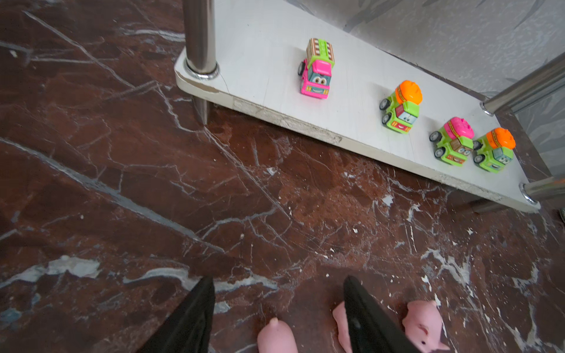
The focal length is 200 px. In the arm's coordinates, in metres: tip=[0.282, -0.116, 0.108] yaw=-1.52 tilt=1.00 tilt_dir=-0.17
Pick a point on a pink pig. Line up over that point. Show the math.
Pink pig: pixel (422, 322)
Spot straight below the gripper: (242, 290)
Error right in the picture ≈ 0.179 m
Error up in the picture ≈ -0.028 m
Picture right, in the arm's axes = (cos(yaw), sin(yaw)) = (cos(-1.52), sin(-1.52)) = (0.051, -0.999)
Picture up, in the arm's axes = (-sin(yaw), cos(yaw)) = (0.999, 0.051)
Move = error right × picture right + error up × picture up = 0.179 × (0.051, -0.999) + (-0.028) × (0.999, 0.051) = (-0.019, -0.180) m
Goal = tip + move = (0.282, -0.116) + (-0.019, -0.180) = (0.263, -0.296) m
Distance to move = √((-0.019)² + (-0.180)²) = 0.181 m
Already lined up (within 0.02 m)? 0.181 ≥ 0.02, so no
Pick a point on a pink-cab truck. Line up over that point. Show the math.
Pink-cab truck: pixel (315, 69)
Spot straight below the gripper: (242, 290)
Error right in the picture ≈ 0.038 m
Error up in the picture ≈ 0.177 m
Picture right, in the arm's axes = (cos(yaw), sin(yaw)) = (cos(-1.52), sin(-1.52)) = (0.051, -0.999)
Picture up, in the arm's axes = (-sin(yaw), cos(yaw)) = (0.999, 0.051)
Move = error right × picture right + error up × picture up = 0.038 × (0.051, -0.999) + 0.177 × (0.999, 0.051) = (0.179, -0.029) m
Goal = tip + move = (0.282, -0.116) + (0.179, -0.029) = (0.461, -0.145) m
Distance to move = √(0.179² + (-0.029)²) = 0.181 m
Already lined up (within 0.02 m)? 0.181 ≥ 0.02, so no
